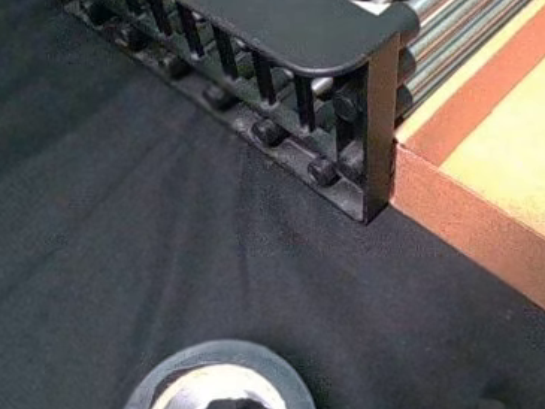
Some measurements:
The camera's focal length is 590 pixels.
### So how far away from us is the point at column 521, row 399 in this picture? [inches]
7.1 inches

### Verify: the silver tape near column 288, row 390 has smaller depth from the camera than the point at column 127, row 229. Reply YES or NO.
YES

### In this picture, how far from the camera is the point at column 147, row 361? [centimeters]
20.7 centimeters

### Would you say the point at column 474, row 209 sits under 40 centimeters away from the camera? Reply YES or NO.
YES

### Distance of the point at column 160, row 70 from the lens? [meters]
0.285 meters

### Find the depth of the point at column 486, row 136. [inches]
9.6 inches

